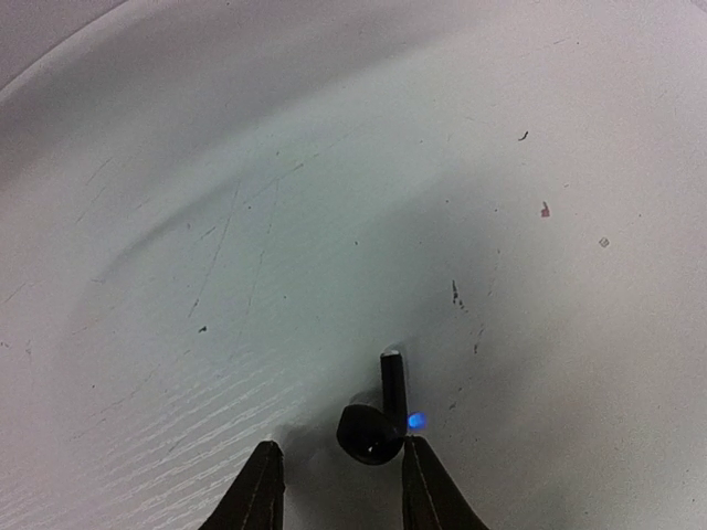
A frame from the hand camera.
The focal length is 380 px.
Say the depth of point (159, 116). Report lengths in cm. 15.4
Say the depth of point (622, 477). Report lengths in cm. 8.5
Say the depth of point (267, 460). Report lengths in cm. 8.0
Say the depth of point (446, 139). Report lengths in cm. 13.6
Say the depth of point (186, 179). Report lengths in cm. 13.7
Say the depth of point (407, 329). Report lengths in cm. 11.0
